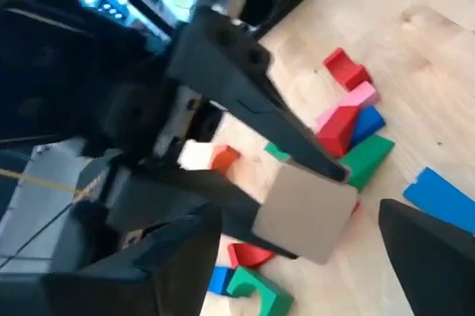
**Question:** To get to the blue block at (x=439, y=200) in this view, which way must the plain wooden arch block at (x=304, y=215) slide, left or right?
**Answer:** Right

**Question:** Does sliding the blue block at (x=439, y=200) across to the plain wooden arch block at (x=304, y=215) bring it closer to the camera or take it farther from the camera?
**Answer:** Closer

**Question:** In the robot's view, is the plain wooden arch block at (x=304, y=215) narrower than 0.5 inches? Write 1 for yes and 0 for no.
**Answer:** 0

